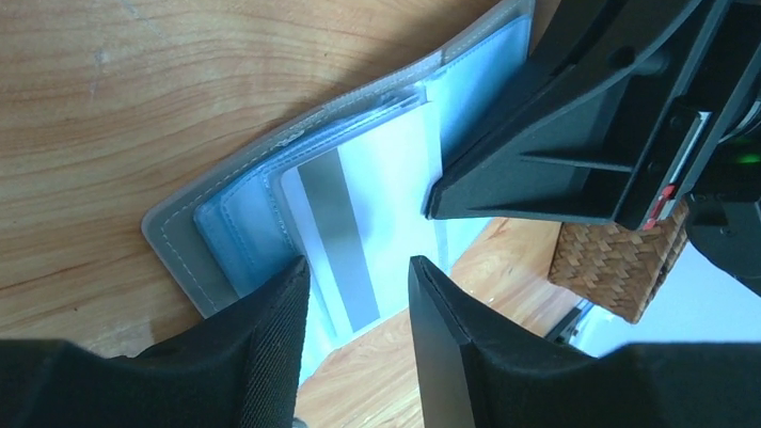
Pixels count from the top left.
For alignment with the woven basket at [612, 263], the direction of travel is right.
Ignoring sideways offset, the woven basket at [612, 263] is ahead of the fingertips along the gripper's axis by 12.5cm.
